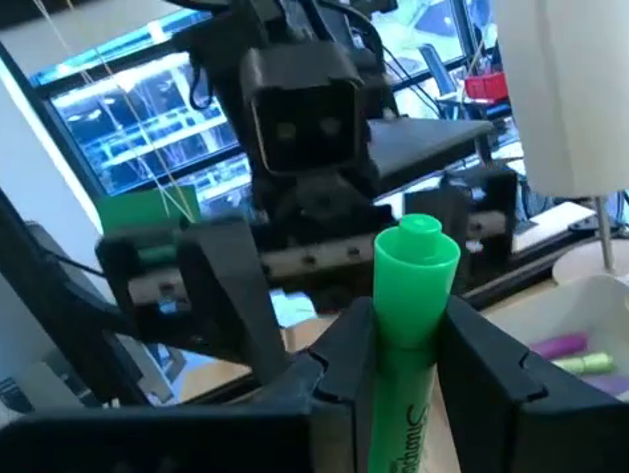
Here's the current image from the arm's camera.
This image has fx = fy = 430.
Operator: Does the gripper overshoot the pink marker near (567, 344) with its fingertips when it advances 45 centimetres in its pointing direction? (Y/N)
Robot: Y.
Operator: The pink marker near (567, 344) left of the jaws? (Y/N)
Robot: N.
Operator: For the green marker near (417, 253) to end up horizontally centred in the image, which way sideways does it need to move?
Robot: Left.
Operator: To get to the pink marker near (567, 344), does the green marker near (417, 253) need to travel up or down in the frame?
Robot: Down.
